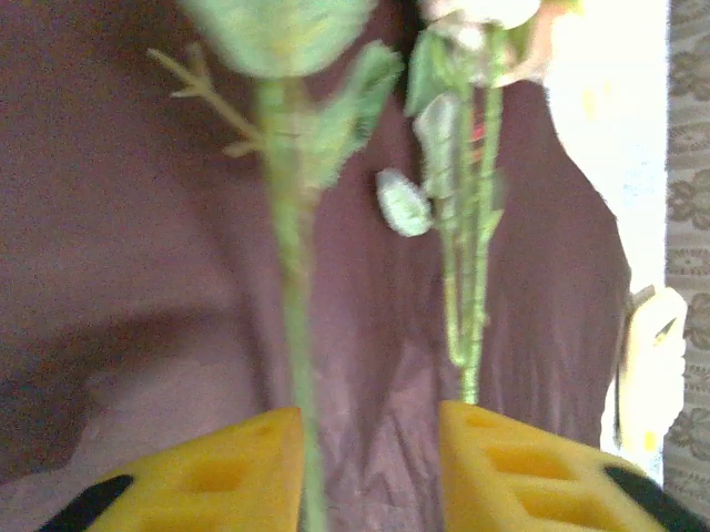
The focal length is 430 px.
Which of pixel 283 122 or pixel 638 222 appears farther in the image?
pixel 638 222

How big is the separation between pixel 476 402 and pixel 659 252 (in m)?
0.346

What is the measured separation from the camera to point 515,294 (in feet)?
0.760

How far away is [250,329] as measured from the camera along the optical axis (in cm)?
12.8

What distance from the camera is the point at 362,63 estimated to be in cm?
15.1

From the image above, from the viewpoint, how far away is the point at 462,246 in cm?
18.7

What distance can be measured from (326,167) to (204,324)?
0.063 m

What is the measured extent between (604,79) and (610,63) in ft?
0.064

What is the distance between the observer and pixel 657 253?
43.1 centimetres

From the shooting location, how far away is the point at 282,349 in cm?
13.6

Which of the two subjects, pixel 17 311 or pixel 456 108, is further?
pixel 456 108

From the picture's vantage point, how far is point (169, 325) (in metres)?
0.112

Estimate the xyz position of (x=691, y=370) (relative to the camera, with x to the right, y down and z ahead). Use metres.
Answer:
(0.394, 0.123, 0.505)

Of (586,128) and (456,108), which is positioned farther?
(586,128)

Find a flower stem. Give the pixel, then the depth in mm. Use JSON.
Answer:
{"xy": [292, 277], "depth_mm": 138}

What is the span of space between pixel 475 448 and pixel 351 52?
13.1 cm

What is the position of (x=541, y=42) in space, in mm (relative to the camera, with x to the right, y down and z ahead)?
(70, -85, 162)

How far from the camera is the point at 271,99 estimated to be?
128 mm
